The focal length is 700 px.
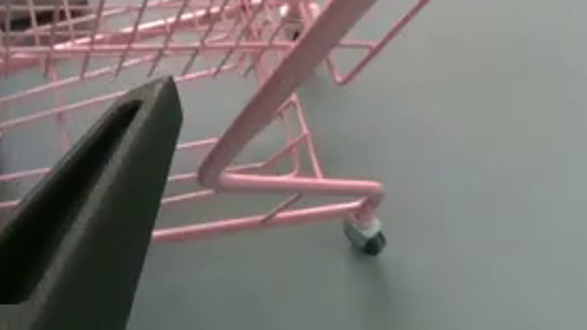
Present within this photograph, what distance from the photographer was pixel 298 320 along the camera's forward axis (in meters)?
1.090

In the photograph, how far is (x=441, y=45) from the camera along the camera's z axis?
1314mm

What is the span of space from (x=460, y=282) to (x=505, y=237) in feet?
0.423

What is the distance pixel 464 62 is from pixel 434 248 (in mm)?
373

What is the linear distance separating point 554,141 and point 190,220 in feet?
2.246

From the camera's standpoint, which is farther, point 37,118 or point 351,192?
point 37,118

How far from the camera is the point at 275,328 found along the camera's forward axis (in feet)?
3.548

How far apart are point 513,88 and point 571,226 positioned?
28.4 centimetres

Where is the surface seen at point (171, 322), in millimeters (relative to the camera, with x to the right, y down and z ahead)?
(-174, 228, 1069)

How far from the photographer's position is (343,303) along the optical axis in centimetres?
111.0

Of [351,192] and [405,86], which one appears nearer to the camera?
[351,192]

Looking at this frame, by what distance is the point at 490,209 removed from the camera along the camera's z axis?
48.03 inches

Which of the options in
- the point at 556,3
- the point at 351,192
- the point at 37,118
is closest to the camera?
the point at 351,192

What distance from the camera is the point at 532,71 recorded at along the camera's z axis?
52.30 inches

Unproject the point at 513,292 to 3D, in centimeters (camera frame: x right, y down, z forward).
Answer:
(37.1, 21.6, 115.4)

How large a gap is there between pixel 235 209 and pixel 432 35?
1.667 ft

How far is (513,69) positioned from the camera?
1.322 meters

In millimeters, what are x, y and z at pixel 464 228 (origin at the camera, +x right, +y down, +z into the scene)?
(298, 112, 1200)

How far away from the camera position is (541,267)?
3.897 feet

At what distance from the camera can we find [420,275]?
114.6 cm

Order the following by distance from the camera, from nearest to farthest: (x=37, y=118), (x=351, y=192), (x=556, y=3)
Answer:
1. (x=351, y=192)
2. (x=37, y=118)
3. (x=556, y=3)

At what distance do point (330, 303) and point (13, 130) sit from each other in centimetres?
55.7

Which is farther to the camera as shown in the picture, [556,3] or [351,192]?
[556,3]
